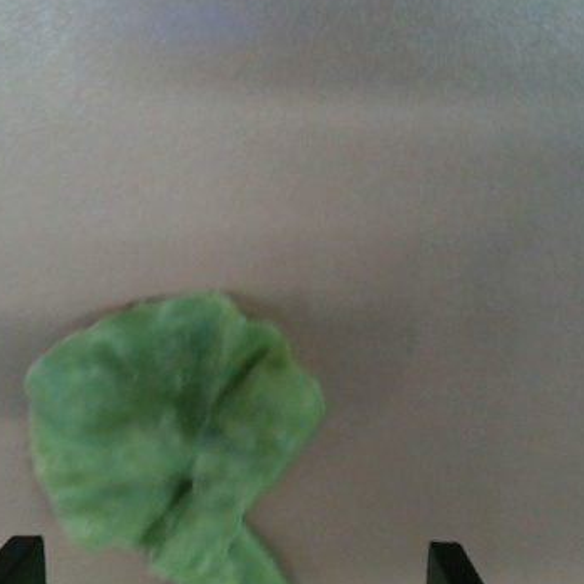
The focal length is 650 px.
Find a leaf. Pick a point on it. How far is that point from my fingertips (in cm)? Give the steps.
Where the fingertips would meet: pixel (237, 573), depth: about 16.4 cm
Leaf: pixel (174, 405), depth: about 21.1 cm
Ahead = object depth - fingertip depth = 21.1 - 16.4 = 4.7 cm
Right of the fingertips: about -2.3 cm
Down from the fingertips: about -3.7 cm
Total distance = sqrt(ahead^2 + right^2 + down^2) = sqrt(4.7^2 + (-2.3)^2 + (-3.7)^2) = 6.4 cm
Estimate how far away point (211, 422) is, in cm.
21.1
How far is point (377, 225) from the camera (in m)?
0.196
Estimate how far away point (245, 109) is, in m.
0.178
